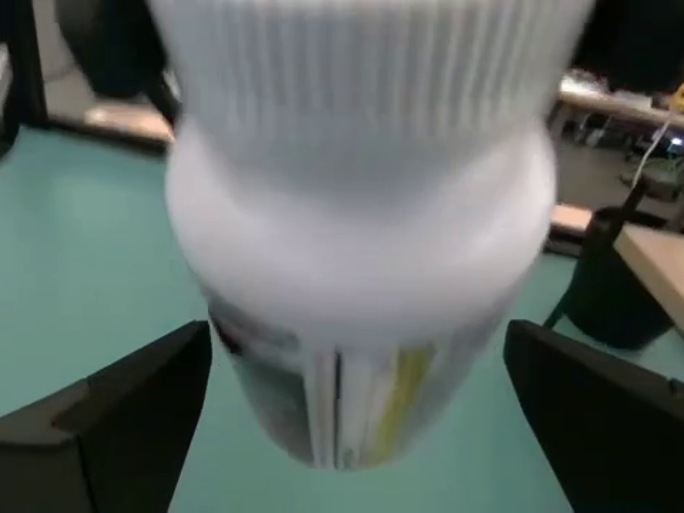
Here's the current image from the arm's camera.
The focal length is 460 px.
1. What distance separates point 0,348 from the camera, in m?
0.280 m
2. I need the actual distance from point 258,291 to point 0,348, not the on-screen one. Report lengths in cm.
30.6 cm
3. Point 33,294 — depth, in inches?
12.6 in
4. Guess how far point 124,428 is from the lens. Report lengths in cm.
6.6 cm
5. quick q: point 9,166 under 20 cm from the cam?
Nope
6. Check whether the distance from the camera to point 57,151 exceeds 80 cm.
Nope
